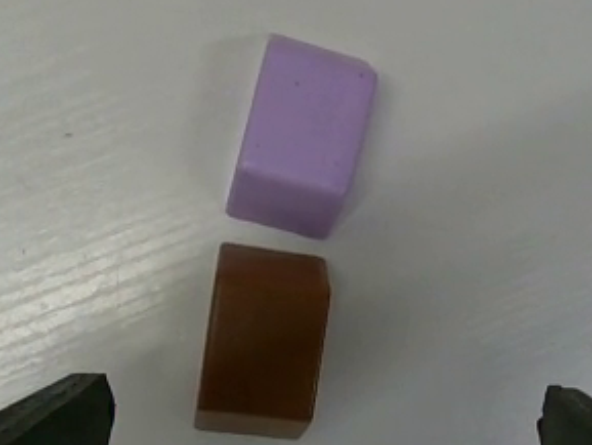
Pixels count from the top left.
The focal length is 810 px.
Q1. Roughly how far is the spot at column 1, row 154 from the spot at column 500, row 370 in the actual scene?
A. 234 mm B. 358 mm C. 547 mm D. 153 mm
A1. D. 153 mm

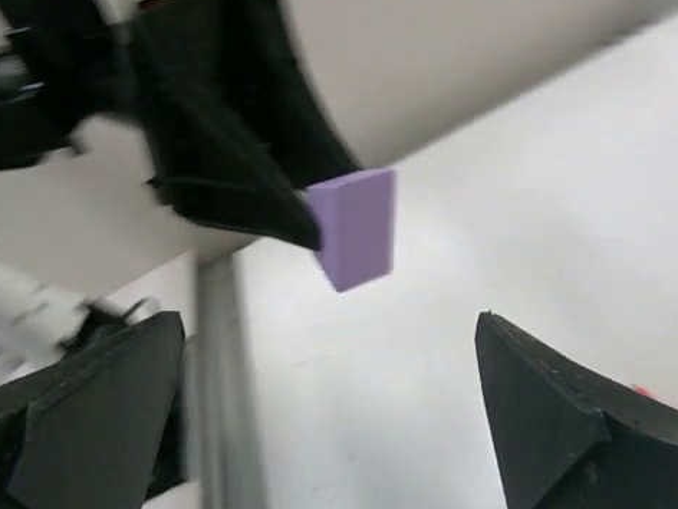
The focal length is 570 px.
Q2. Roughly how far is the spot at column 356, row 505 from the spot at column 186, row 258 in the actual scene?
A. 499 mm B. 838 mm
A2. A. 499 mm

